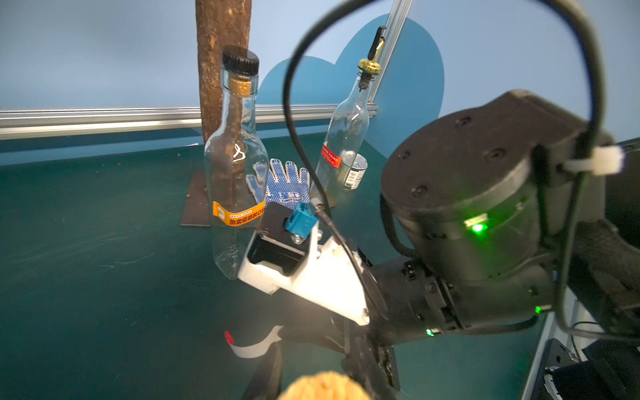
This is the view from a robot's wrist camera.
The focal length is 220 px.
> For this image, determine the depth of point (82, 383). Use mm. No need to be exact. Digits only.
222
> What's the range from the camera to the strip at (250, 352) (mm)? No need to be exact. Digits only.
278
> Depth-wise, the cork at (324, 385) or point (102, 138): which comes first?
cork at (324, 385)
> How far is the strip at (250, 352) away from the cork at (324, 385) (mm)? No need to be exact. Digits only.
249
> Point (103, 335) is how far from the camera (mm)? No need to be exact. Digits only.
251
